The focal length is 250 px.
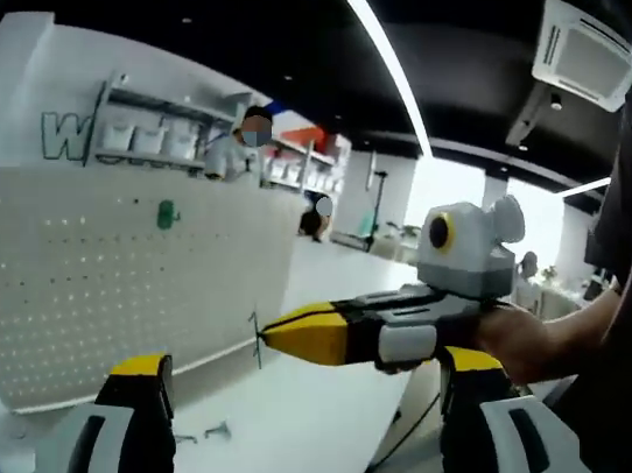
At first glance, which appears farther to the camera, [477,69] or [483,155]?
[483,155]

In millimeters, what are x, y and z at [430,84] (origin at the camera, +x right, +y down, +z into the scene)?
(1536, -1993, 2561)

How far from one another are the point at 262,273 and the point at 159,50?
2.94m

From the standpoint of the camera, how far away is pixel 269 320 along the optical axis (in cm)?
62.0

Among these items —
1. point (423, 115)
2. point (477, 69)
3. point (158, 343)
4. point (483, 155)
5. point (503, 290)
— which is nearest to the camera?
point (503, 290)

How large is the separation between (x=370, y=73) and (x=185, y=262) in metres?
3.26

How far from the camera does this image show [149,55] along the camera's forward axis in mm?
1682

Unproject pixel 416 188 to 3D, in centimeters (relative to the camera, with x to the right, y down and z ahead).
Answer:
(226.1, -107.9, 516.1)

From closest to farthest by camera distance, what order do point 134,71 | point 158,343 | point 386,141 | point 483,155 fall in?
1. point 158,343
2. point 134,71
3. point 483,155
4. point 386,141

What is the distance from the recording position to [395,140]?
485.2 cm

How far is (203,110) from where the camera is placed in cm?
215.2

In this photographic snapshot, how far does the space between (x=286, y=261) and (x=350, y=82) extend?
3.23 m

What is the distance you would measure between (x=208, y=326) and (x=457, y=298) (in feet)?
1.47

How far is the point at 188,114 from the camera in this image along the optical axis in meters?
2.26

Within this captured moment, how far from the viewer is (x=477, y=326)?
126 mm

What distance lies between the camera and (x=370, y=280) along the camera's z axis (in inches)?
52.42

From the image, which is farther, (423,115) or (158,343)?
(423,115)

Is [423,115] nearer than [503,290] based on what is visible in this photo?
No

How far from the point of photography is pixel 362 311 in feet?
0.47

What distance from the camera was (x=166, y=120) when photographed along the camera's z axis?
2.19 metres

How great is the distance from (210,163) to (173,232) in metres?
1.33

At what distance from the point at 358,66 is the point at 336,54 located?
37.4cm

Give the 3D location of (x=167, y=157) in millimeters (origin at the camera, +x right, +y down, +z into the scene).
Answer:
(-1339, -723, 1880)
